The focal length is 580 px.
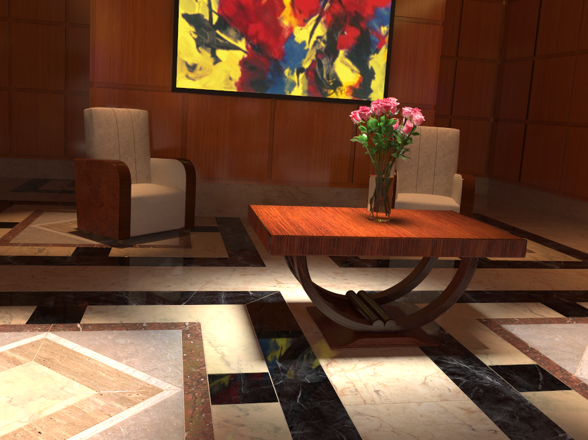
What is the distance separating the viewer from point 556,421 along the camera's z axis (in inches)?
83.4

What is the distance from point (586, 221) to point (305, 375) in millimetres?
5181

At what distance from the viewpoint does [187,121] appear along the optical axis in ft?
17.1

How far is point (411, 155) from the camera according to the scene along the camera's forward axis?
16.9ft

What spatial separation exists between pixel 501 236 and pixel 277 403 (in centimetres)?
127

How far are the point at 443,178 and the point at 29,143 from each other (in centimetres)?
492

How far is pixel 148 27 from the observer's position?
16.3 ft

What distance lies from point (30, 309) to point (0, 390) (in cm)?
83

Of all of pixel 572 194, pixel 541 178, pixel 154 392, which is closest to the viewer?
pixel 154 392

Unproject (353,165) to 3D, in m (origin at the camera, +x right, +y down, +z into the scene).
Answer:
(0.57, -0.53, 5.61)

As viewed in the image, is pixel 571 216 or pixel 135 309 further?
pixel 571 216

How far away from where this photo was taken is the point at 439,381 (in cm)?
238

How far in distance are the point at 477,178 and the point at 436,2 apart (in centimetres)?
349

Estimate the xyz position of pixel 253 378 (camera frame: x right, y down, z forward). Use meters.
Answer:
(-0.16, 0.62, 2.30)

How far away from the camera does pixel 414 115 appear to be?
2652 mm

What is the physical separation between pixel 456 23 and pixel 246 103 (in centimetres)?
395

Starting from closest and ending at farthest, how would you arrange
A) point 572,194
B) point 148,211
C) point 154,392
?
point 154,392 → point 148,211 → point 572,194

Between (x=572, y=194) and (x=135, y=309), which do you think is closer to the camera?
(x=135, y=309)

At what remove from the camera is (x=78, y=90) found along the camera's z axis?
275 inches

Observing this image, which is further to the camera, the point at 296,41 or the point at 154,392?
the point at 296,41

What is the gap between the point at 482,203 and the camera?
7.44 meters

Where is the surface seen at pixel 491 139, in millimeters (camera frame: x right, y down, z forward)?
(2809, -1148, 8232)

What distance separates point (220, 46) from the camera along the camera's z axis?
5.06 m
